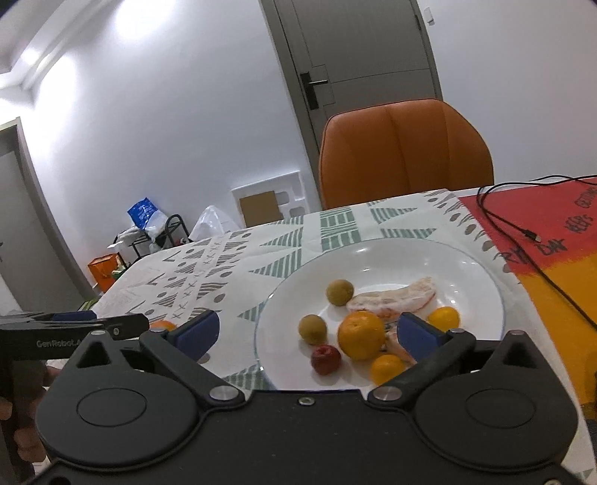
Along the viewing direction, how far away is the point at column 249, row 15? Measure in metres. 1.208
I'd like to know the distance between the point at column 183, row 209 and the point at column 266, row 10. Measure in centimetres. 147.6
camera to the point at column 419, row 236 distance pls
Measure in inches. 13.7
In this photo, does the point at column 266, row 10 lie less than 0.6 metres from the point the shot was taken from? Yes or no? No
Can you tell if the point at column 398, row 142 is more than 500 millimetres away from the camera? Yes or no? Yes
